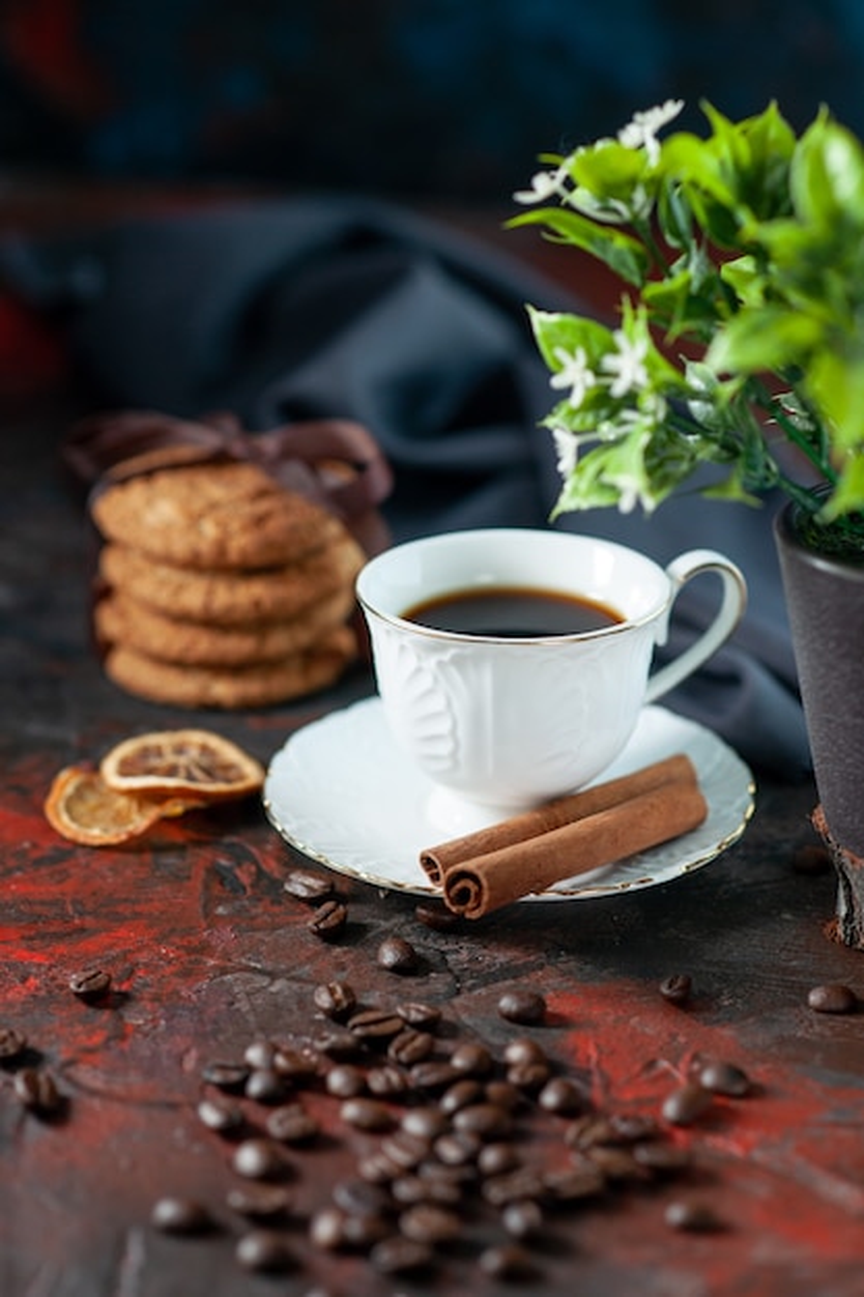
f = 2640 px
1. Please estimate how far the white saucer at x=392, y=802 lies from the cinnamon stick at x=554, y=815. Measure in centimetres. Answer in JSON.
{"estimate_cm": 5.3}
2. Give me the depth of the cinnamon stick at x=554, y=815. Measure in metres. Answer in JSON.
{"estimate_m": 0.767}
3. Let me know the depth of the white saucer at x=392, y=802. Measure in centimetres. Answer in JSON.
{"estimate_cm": 79.0}
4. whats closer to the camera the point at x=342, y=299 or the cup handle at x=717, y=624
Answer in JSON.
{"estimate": "cup handle at x=717, y=624"}
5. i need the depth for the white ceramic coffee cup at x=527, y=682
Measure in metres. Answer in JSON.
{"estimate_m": 0.747}
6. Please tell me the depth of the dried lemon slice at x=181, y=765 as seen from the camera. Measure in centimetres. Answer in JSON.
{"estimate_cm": 82.6}
